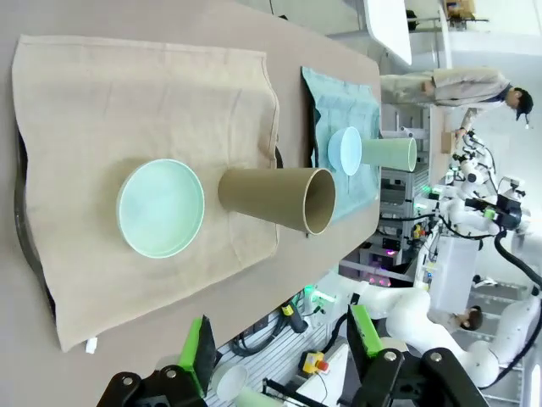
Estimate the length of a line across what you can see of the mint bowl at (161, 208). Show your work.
True size ≈ 11.9 cm
Edge pixels: (160, 159), (160, 258)
Size in the image = 258 - 159 = 99 px
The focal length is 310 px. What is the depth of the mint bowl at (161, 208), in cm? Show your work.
Depth = focal length * true size / size in the image = 310 * 11.9 / 99 = 37.3 cm
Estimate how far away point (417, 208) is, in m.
2.276
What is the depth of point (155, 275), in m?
0.395
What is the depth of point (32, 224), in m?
0.259
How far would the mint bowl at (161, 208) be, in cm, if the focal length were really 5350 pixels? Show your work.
Depth = focal length * true size / size in the image = 5350 * 11.9 / 99 = 643.1 cm
